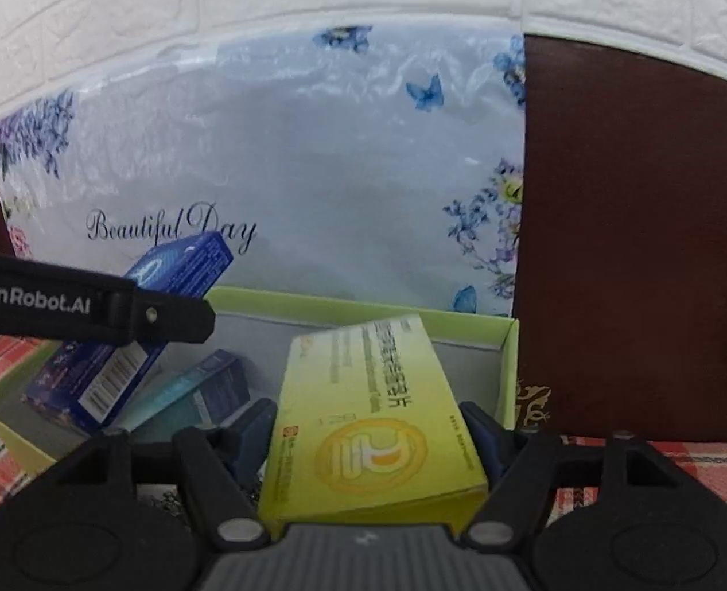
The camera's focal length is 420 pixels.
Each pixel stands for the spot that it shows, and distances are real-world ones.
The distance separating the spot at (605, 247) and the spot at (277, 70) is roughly 204 mm.
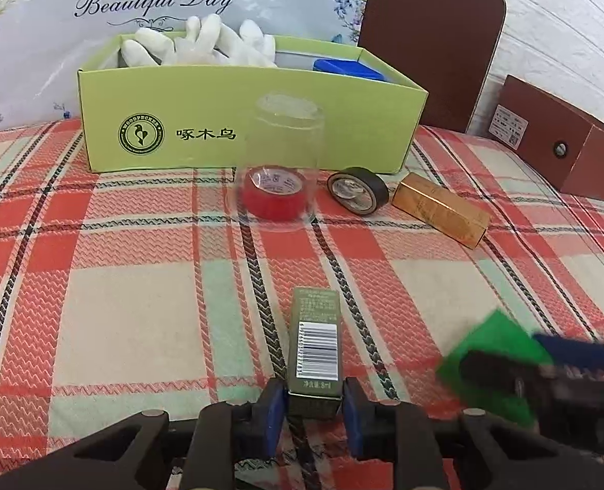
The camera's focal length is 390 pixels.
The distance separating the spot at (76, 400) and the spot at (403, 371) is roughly 162 mm.
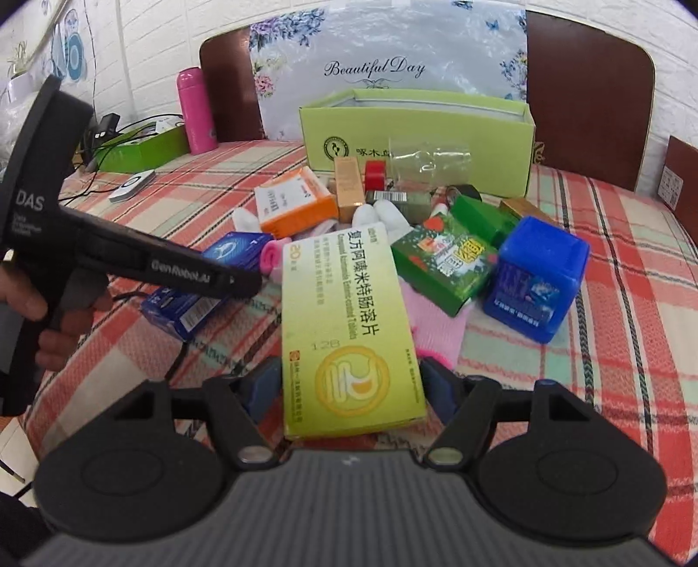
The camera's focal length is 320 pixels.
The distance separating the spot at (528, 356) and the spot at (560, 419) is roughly 118 mm.
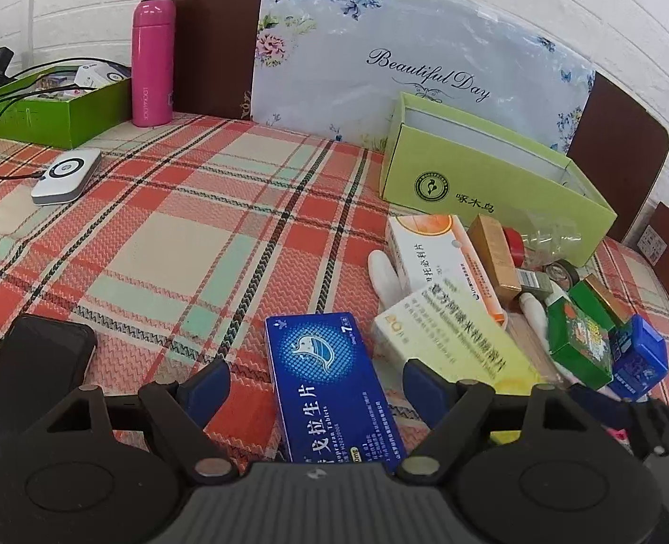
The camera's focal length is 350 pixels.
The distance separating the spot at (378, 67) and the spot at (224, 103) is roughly 236 mm.
